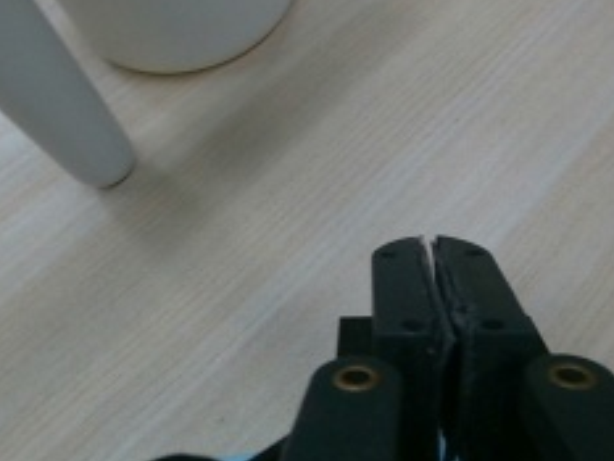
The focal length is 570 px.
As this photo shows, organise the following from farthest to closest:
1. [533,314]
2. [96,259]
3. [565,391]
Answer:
[96,259] > [533,314] > [565,391]

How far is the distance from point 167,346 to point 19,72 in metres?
0.065

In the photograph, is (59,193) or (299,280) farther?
(59,193)

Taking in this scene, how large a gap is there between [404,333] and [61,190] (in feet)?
0.399

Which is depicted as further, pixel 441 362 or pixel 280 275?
pixel 280 275

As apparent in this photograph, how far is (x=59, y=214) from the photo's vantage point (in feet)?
0.528

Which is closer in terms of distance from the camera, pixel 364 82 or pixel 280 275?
pixel 280 275

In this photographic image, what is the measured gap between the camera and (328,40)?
0.172 metres

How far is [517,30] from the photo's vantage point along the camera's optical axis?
0.162 m

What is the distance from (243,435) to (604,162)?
4.33 inches

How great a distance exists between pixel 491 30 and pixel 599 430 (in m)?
0.136

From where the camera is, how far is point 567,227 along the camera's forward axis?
0.133m

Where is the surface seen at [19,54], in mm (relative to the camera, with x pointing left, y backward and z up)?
(51, -111, 32)

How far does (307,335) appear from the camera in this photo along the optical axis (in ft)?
0.437

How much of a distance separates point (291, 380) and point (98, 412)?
0.145 feet

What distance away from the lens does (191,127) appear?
16.6 cm

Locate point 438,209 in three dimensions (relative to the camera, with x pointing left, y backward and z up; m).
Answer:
(-0.033, -0.141, 0.005)

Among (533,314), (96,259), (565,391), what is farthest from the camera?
(96,259)

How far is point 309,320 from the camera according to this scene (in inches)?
5.30

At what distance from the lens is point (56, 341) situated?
14.5 cm

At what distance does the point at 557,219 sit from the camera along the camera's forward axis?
13.4 cm

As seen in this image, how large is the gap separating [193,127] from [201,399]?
7.5cm

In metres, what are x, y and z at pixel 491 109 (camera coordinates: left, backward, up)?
(-0.050, -0.152, 0.033)
